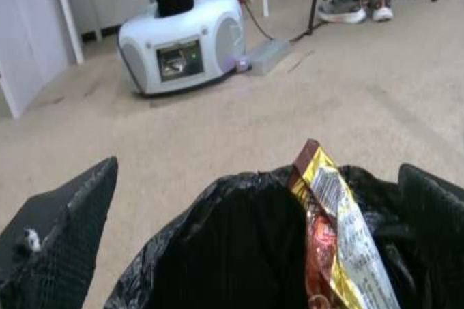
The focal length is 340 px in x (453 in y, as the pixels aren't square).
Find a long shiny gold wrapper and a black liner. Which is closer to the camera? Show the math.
Long shiny gold wrapper: pixel (339, 271), depth ≈ 28.4 cm
Black liner: pixel (213, 297), depth ≈ 33.6 cm
Depths: 28.4 < 33.6
Closer: long shiny gold wrapper
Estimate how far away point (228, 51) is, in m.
1.363
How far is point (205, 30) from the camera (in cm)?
127.2
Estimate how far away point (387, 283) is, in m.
0.271
